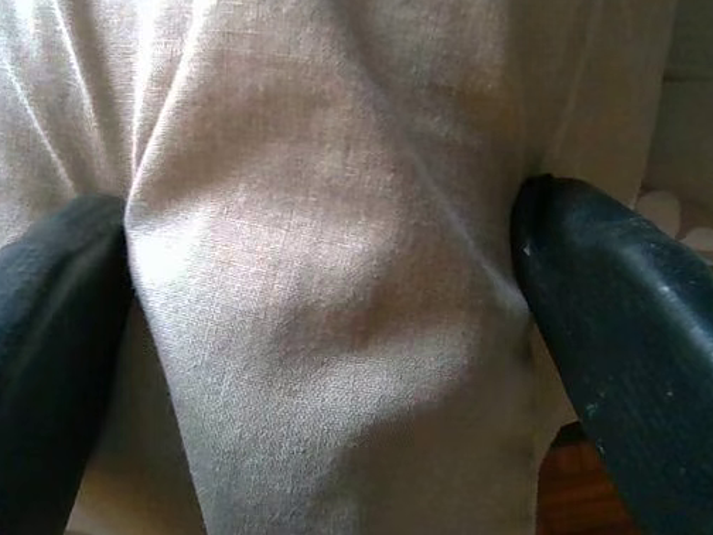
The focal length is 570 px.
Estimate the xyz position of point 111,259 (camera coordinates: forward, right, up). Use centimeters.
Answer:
(7.8, -3.5, 0.1)

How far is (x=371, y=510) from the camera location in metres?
0.075

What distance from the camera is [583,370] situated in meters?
0.080

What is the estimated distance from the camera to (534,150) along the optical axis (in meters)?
0.095

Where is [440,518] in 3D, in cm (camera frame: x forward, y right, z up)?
(8.1, 1.2, -3.5)

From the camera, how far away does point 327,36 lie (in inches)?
2.81

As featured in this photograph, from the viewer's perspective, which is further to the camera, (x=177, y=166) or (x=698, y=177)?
(x=698, y=177)

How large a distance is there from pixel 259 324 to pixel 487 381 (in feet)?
0.108

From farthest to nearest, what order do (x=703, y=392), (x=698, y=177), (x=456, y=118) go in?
(x=698, y=177)
(x=456, y=118)
(x=703, y=392)

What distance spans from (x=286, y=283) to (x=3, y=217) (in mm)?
53

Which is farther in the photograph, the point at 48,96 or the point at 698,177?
the point at 698,177

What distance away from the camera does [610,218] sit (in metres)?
0.078

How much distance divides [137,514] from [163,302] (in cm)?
3.7

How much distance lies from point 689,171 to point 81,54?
6.19 inches

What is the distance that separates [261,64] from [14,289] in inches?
1.61

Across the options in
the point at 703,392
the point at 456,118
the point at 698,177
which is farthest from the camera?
the point at 698,177

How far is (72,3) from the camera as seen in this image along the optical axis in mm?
81

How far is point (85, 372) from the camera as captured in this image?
7.2 cm

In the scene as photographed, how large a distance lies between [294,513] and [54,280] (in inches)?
1.63

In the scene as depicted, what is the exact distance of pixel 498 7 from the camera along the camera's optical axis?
77 mm

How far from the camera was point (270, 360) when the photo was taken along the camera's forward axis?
0.073 metres

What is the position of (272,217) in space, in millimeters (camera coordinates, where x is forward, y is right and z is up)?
(75, -11, 7)
